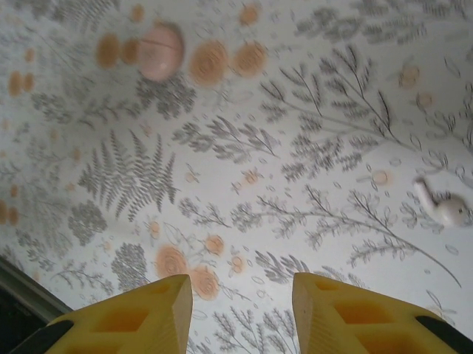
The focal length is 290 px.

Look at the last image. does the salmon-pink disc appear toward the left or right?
left
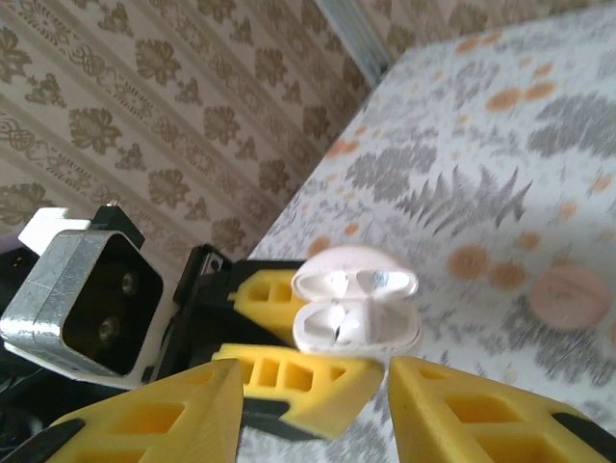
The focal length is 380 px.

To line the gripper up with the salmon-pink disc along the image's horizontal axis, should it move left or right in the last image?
right
